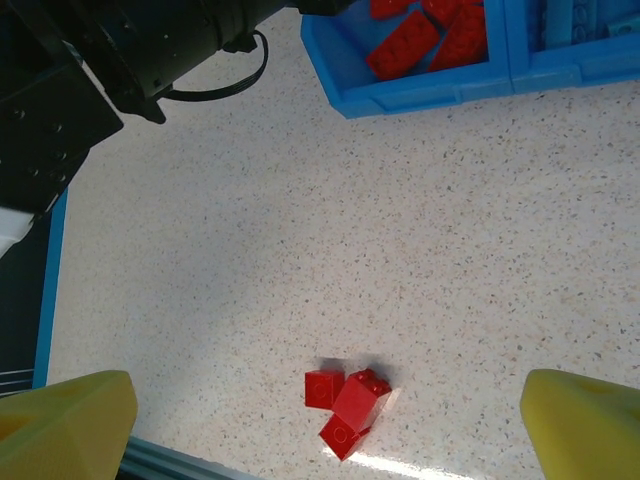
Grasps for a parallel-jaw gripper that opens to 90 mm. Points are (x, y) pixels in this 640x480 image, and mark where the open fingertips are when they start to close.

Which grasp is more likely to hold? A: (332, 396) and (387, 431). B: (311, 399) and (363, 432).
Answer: A

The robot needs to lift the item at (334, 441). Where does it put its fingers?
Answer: [[337, 392], [383, 433]]

